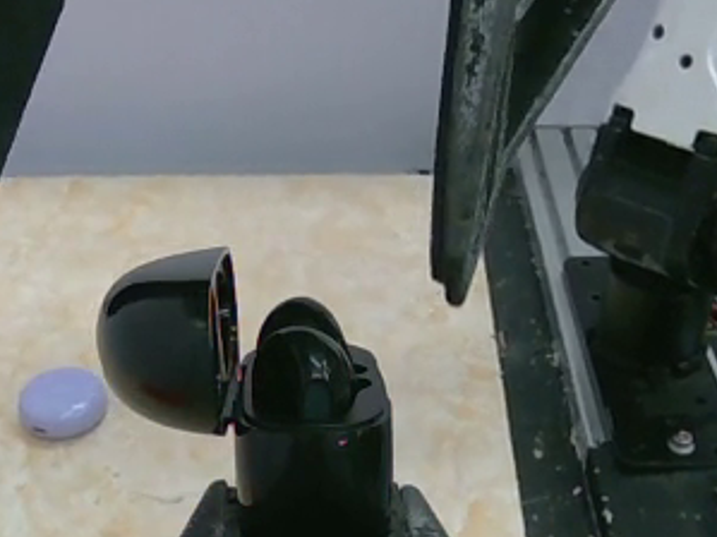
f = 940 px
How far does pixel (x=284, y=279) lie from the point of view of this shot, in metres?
0.650

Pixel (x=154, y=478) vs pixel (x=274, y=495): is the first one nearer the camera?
nope

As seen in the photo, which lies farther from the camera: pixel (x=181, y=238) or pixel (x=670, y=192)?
pixel (x=181, y=238)

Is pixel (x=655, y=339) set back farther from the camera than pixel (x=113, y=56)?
nope

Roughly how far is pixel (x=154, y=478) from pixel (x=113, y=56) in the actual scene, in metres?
0.429

